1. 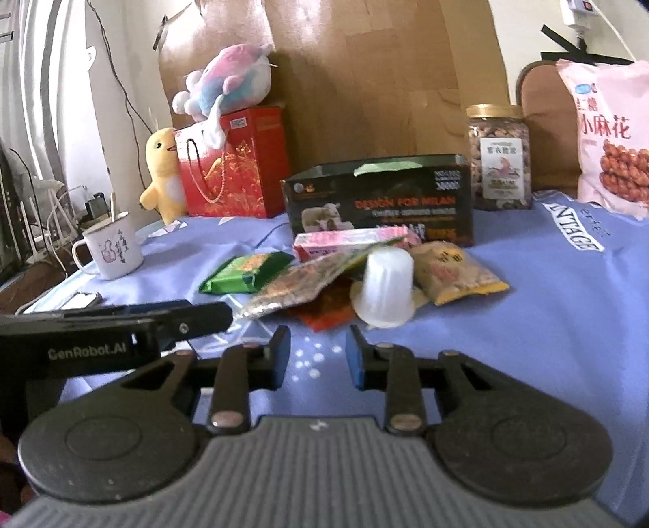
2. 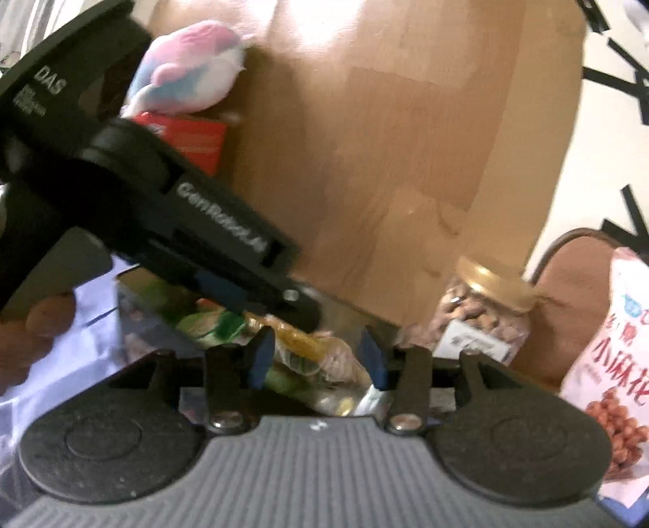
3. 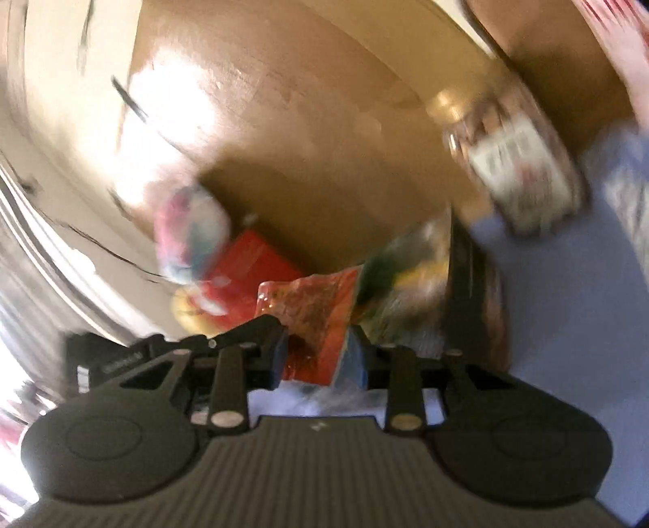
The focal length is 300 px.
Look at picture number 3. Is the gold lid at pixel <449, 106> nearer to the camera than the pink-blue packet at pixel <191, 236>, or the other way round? the gold lid
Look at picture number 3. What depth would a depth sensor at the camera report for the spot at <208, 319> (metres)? approximately 0.598 metres
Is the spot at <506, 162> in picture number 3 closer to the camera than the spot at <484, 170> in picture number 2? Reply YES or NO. YES
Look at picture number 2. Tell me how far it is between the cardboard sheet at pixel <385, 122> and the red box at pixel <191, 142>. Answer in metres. approximately 0.232 metres
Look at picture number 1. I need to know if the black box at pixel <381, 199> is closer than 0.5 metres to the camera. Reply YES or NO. YES
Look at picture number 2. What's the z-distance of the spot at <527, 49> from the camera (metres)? approximately 0.204 metres
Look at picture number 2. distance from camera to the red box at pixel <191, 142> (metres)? approximately 0.327 metres
